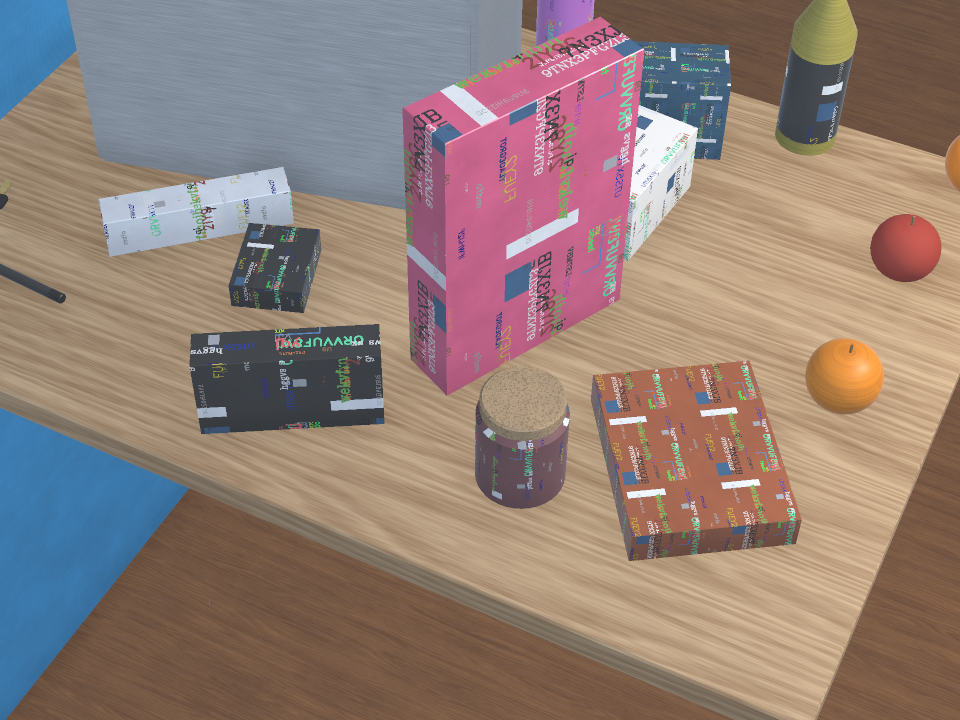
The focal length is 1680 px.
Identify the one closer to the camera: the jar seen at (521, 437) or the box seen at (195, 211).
The jar.
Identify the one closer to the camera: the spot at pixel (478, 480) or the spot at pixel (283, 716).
The spot at pixel (478, 480).
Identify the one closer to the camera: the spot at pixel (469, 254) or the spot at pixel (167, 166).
The spot at pixel (469, 254).
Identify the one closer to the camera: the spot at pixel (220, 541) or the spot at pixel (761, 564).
The spot at pixel (761, 564).
